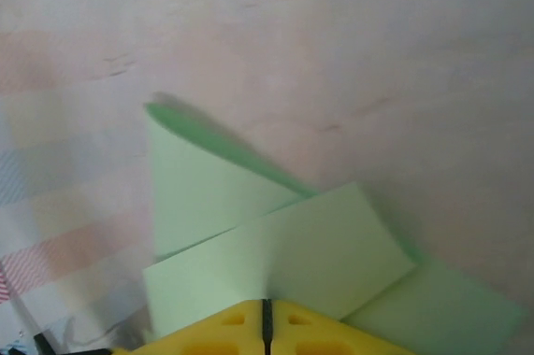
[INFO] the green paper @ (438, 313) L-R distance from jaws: Right 1 inch.
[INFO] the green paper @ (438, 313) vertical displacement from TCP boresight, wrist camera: Up 1 inch.
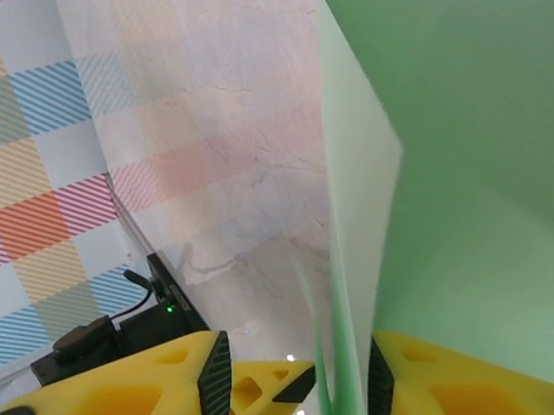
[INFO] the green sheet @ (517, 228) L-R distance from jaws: Right 2 inches.
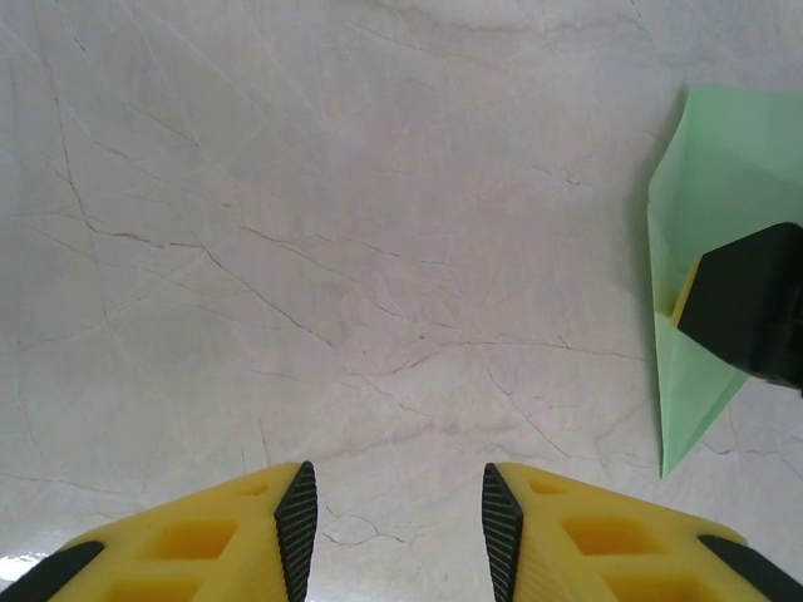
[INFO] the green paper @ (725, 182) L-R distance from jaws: Right 8 inches.
